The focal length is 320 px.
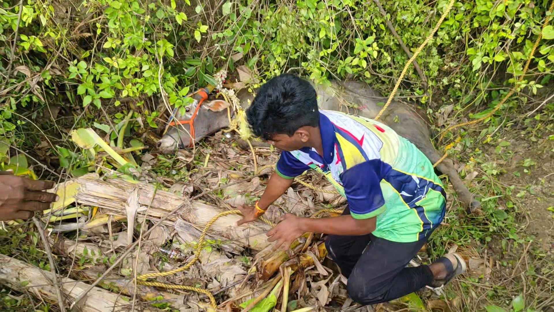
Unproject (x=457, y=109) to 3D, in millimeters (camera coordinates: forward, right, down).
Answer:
(3250, 1846, -480)

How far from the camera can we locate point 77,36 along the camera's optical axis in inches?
110

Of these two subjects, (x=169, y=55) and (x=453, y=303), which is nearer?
(x=453, y=303)

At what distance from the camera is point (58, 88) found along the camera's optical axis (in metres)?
2.98

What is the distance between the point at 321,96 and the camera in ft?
10.5

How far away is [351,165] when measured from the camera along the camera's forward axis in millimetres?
1430

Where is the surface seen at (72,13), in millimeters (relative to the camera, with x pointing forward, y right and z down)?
(2820, -1817, -1264)

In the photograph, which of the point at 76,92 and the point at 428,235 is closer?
the point at 428,235

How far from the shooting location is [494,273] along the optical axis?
8.06 feet

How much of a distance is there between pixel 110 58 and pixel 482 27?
3.34 m

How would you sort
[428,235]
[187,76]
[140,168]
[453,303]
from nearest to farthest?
[428,235] < [453,303] < [140,168] < [187,76]

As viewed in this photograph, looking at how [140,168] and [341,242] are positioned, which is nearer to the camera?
[341,242]

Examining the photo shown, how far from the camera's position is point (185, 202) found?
2301 mm

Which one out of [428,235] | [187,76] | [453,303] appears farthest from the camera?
[187,76]

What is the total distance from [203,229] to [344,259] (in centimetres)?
101

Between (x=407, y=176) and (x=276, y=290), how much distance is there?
106 cm

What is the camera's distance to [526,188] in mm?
2662

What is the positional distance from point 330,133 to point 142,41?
1931 mm

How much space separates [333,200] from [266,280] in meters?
0.94

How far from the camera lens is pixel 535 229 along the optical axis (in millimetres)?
2469

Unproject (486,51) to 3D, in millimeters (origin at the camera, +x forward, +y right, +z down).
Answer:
(2877, 1896, -945)

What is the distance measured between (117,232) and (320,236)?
1548 mm

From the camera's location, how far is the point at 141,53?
2797 millimetres
